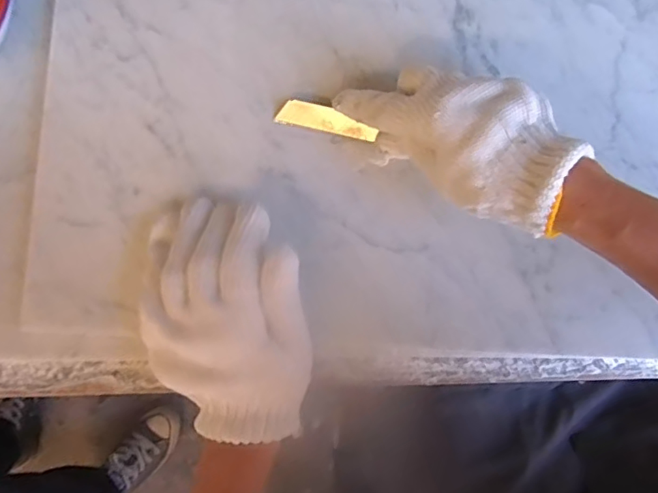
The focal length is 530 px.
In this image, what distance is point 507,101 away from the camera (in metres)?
0.301

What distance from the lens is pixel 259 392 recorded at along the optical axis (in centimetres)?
32.9

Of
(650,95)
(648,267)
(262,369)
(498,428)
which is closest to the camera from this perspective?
(648,267)

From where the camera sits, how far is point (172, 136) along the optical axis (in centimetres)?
38.5

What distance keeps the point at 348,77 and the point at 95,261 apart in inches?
8.41

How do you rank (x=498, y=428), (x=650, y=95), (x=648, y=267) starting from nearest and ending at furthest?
(x=648, y=267) → (x=650, y=95) → (x=498, y=428)

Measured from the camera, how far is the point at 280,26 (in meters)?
0.388

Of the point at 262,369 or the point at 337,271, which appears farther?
the point at 337,271

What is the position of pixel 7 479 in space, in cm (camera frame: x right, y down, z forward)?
(-48.5, 35.6, 88.9)

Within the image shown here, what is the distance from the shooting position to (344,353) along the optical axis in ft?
1.228

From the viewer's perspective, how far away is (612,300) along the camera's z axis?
35.6cm

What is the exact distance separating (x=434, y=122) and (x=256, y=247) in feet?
0.429

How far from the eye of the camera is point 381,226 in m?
0.365

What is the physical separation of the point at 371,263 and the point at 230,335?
0.347 ft

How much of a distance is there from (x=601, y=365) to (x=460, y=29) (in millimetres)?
261

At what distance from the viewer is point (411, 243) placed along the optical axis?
0.364m

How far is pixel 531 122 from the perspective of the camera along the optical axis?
30.2cm

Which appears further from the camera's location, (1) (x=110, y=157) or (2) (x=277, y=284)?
(1) (x=110, y=157)

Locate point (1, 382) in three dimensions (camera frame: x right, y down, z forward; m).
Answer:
(-0.224, 0.094, 0.403)

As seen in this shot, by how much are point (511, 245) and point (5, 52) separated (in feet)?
1.282

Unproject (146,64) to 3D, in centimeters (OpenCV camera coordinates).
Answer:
(-12.6, -12.9, 39.3)

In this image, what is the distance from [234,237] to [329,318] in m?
0.085

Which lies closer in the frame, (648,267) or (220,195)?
(648,267)
